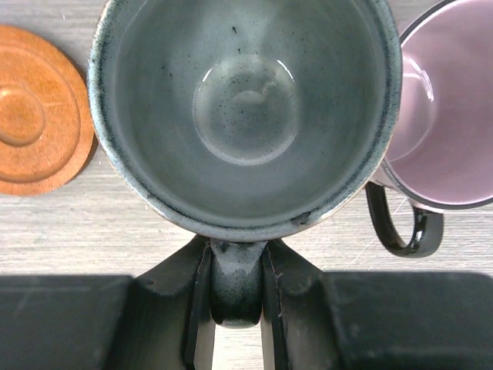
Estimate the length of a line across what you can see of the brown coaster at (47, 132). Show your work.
Real size ≈ 9.7 cm
Edges: (47, 42), (47, 191)
Apparent size = 191 − 42 = 149 px
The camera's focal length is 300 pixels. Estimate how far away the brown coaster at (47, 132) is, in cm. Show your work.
Depth = focal length × real size / apparent size = 300 × 9.7 / 149 = 19.5 cm
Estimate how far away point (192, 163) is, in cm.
10.4
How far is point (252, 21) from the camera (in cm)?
10.0
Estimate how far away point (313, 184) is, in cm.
9.1
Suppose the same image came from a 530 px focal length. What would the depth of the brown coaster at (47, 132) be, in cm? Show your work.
Depth = focal length × real size / apparent size = 530 × 9.7 / 149 = 34.5 cm
